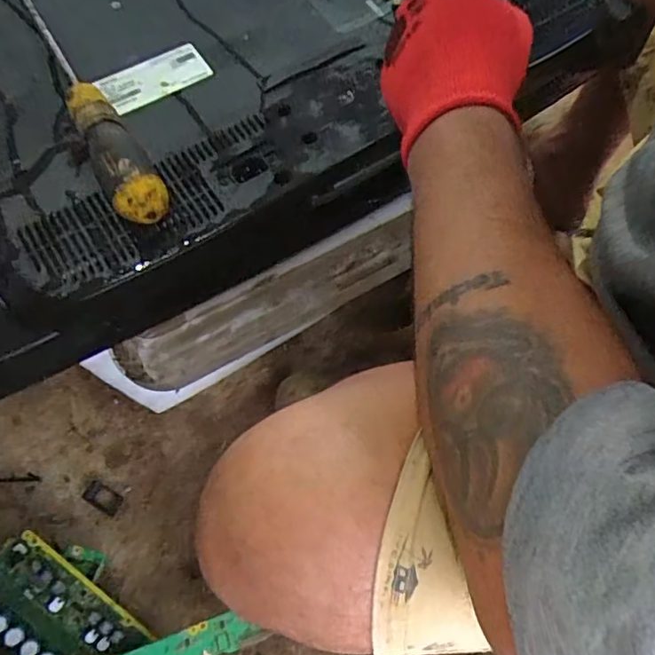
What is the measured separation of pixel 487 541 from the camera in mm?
182

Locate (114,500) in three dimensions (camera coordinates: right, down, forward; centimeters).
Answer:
(-26.2, 21.6, 70.0)

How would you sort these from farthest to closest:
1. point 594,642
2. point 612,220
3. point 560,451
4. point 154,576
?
point 154,576, point 612,220, point 560,451, point 594,642

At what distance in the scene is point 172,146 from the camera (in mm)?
407

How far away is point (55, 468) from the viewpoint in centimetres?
70.8

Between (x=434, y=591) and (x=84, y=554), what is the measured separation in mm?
546

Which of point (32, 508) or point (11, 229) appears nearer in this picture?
point (11, 229)

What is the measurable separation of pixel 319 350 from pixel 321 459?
0.506 meters

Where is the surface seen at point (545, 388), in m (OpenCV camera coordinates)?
(0.075, 0.021, 0.182)

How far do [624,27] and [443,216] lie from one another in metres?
0.387

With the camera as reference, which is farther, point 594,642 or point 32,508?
point 32,508

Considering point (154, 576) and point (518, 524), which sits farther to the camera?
point (154, 576)

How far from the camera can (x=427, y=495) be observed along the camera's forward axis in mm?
235

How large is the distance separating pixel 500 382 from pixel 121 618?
591 mm

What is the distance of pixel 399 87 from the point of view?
326 millimetres

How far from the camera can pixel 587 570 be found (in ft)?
0.476

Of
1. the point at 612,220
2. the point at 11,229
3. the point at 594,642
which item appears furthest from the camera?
the point at 11,229

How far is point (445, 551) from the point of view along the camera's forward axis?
0.751 feet

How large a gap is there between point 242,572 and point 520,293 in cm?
16.3

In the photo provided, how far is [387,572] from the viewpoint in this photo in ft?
0.735

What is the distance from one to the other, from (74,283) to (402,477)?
0.254m

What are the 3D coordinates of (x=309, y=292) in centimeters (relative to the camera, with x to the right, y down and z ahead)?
(-1.3, -2.8, 44.9)

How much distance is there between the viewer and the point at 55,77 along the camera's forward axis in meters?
0.429
